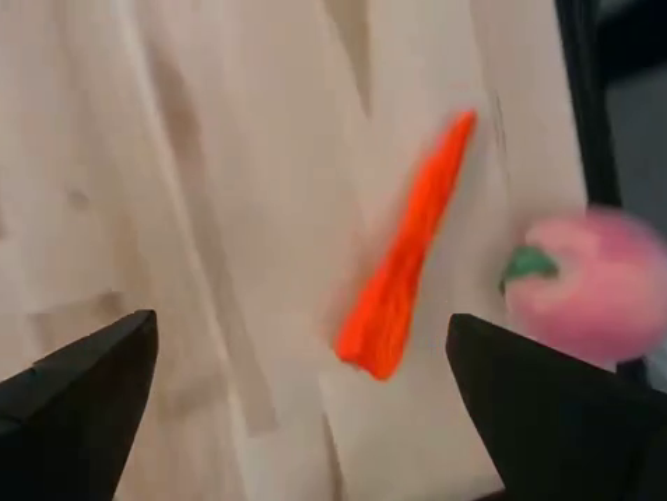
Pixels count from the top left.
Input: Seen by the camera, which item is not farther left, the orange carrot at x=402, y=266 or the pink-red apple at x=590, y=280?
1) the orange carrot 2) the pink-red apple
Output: 2
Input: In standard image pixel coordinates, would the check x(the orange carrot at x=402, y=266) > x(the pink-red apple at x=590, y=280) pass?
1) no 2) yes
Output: 1
